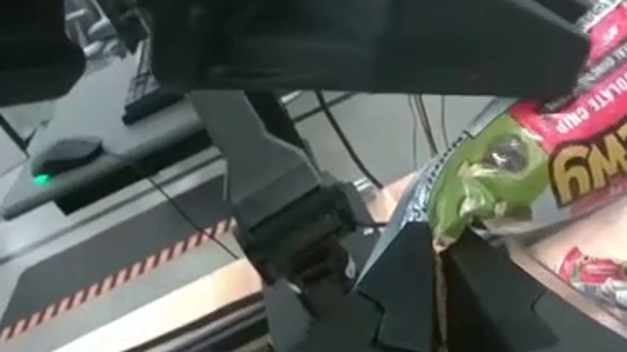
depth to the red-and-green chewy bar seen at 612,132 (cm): 9.6
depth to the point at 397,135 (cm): 228.7
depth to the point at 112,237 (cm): 262.6
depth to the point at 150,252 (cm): 239.3
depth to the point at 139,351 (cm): 55.9
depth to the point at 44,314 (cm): 232.7
